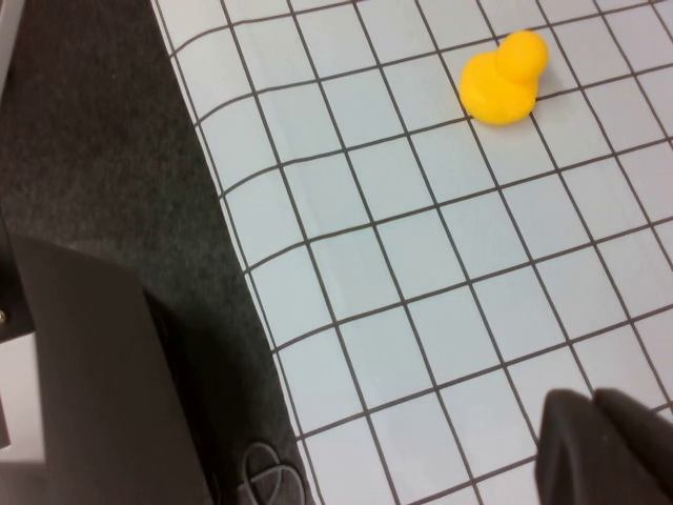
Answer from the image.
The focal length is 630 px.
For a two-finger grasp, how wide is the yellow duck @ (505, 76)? A gripper closing on the yellow duck @ (505, 76) needs an opening of about 44mm.
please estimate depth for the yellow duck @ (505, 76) Looking through the camera, the yellow duck @ (505, 76) is about 375mm away.
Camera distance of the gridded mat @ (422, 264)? The gridded mat @ (422, 264) has a depth from the camera of 362mm.
